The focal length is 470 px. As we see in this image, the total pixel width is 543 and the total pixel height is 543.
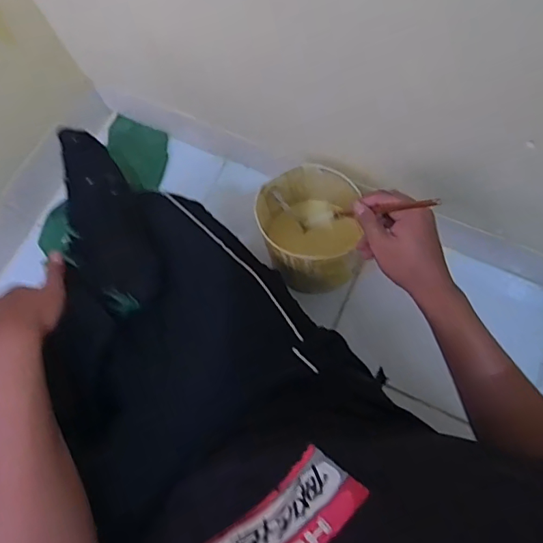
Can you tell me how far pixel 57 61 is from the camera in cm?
75.9

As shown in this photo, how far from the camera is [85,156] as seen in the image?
0.612 m

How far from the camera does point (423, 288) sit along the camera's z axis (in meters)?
0.484

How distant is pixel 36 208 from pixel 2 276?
12.9 centimetres

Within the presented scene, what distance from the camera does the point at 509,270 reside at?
27.47 inches

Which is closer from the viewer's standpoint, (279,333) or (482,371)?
(482,371)

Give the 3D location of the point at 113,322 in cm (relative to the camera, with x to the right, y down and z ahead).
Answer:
(-19.2, 6.0, 59.7)

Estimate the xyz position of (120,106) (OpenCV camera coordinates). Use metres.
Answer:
(-0.284, -0.314, 0.877)

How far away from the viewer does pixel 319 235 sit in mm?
744

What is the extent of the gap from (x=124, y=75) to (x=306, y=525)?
69.9cm

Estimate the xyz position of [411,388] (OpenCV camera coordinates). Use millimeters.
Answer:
(247, 203, 843)

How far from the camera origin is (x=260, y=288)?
1.968 feet

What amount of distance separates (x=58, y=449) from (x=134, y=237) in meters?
0.261

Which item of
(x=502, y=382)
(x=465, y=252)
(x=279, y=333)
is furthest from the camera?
(x=465, y=252)

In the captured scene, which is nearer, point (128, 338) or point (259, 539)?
point (259, 539)

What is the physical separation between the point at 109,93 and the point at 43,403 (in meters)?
0.588

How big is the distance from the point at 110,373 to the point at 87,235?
0.571 feet

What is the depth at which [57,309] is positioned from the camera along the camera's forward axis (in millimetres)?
534

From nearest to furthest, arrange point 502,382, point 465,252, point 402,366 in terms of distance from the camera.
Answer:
point 502,382 < point 465,252 < point 402,366

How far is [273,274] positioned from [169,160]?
0.357 metres

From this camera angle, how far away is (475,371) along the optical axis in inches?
18.75

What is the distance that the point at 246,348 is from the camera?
0.563 m
